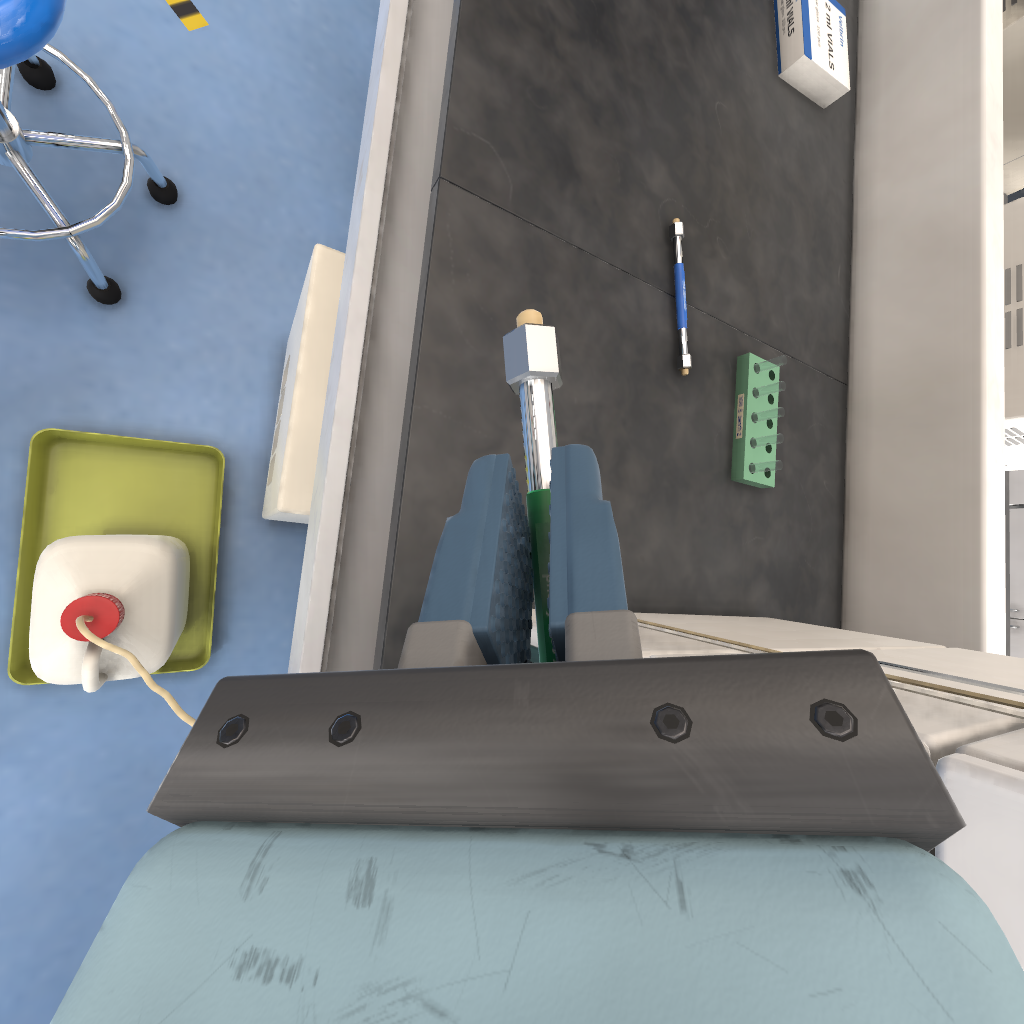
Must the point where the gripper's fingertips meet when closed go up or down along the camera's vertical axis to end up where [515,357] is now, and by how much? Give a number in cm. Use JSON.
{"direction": "up", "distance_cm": 4.3}

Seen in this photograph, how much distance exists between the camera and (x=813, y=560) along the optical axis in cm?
72.2

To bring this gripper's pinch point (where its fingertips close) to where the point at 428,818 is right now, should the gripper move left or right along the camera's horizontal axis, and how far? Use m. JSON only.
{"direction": "left", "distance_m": 0.018}

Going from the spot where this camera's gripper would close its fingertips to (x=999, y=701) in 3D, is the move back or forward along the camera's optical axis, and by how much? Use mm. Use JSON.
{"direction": "forward", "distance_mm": 50}

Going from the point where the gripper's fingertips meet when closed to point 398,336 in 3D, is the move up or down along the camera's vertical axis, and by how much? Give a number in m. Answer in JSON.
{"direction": "up", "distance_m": 0.196}

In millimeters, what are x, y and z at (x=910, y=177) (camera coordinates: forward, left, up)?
(748, -625, 525)

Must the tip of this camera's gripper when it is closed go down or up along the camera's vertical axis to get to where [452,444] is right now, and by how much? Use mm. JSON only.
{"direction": "up", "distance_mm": 59}

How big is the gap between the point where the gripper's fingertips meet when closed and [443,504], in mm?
302

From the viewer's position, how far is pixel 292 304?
112.8 cm

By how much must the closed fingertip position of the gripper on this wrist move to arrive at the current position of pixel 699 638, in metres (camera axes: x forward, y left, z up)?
(0.140, -0.098, -0.074)

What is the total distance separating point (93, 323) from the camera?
943 mm

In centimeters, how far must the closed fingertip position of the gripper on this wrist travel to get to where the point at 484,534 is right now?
3.6

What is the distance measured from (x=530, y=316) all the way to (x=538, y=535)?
0.215 feet

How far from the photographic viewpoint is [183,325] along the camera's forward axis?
3.340 feet

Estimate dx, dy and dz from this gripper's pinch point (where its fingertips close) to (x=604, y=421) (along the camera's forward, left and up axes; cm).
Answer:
(39.2, -9.3, 9.7)

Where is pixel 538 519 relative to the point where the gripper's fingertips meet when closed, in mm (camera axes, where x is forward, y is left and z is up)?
(2, 1, -4)

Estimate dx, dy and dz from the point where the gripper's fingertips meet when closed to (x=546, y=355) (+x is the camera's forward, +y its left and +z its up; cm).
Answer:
(0.6, -0.2, 4.3)

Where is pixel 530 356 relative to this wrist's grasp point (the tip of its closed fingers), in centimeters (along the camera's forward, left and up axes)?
(0.4, 0.3, 4.2)
